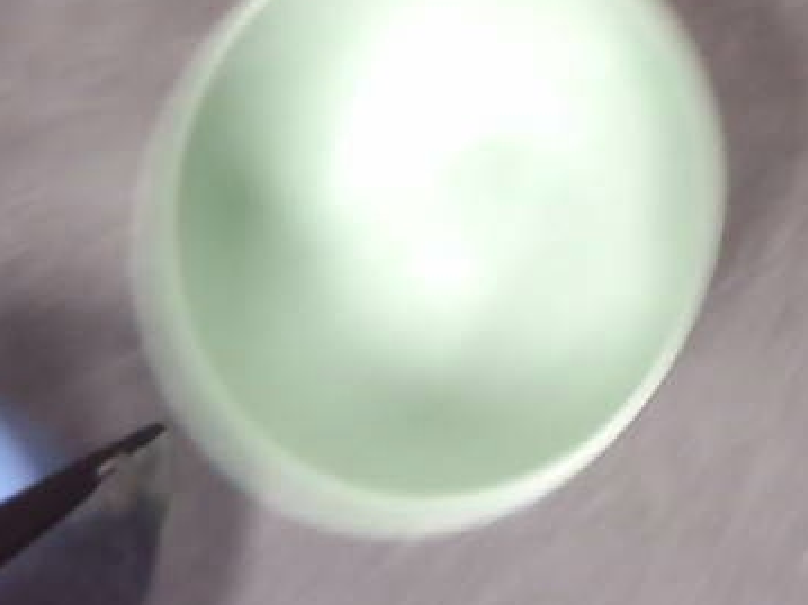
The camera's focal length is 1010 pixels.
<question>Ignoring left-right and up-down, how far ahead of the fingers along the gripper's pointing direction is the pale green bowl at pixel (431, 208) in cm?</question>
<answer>16</answer>
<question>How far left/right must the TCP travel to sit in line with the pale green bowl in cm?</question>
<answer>left: 2</answer>
